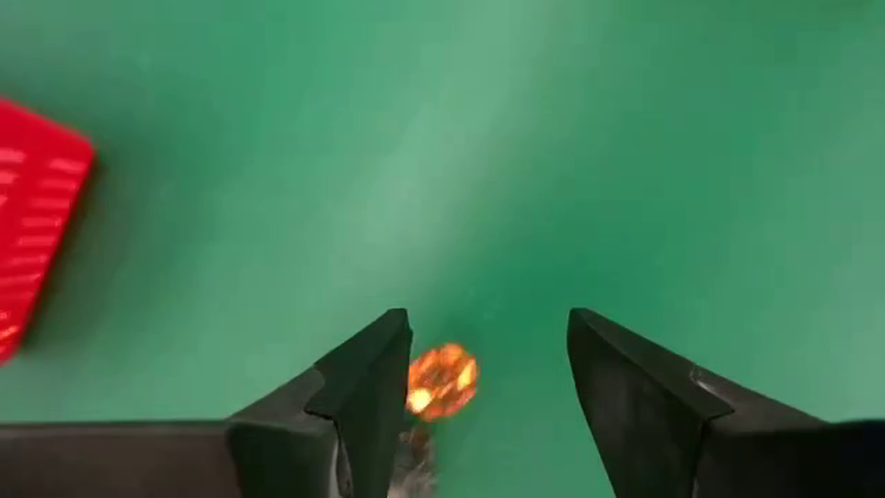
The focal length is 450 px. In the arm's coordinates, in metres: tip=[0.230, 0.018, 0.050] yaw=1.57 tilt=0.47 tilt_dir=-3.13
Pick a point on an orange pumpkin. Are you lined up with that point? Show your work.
Orange pumpkin: pixel (443, 381)
Spot straight below the gripper: (477, 325)
Gap right in the image ~ -0.011 m
Gap up in the image ~ -0.018 m
Image right, in the arm's axes = (cos(yaw), sin(yaw)) = (cos(1.57), sin(1.57)) = (0.001, 1.000)
Image up, in the arm's axes = (-sin(yaw), cos(yaw)) = (-1.000, 0.001)
Move = gap right * image right + gap up * image up = -0.011 * (0.001, 1.000) + (-0.018) * (-1.000, 0.001) = (0.018, -0.011) m
Target = tip + move = (0.230, 0.018) + (0.018, -0.011) = (0.248, 0.007) m
Length of the move = sqrt(0.018**2 + (-0.011)**2) = 0.021 m
Lined up (within 0.02 m)? 0.021 >= 0.02, so no
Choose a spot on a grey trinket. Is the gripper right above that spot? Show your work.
Grey trinket: pixel (410, 468)
Spot straight below the gripper: (477, 325)
Gap right in the image ~ -0.023 m
Gap up in the image ~ -0.047 m
Image right, in the arm's axes = (cos(yaw), sin(yaw)) = (cos(1.57), sin(1.57)) = (0.001, 1.000)
Image up, in the arm's axes = (-sin(yaw), cos(yaw)) = (-1.000, 0.001)
Move = gap right * image right + gap up * image up = -0.023 * (0.001, 1.000) + (-0.047) * (-1.000, 0.001) = (0.047, -0.023) m
Target = tip + move = (0.230, 0.018) + (0.047, -0.023) = (0.277, -0.005) m
Length of the move = sqrt(0.047**2 + (-0.023)**2) = 0.052 m
Lined up (within 0.02 m)? 0.052 >= 0.02, so no
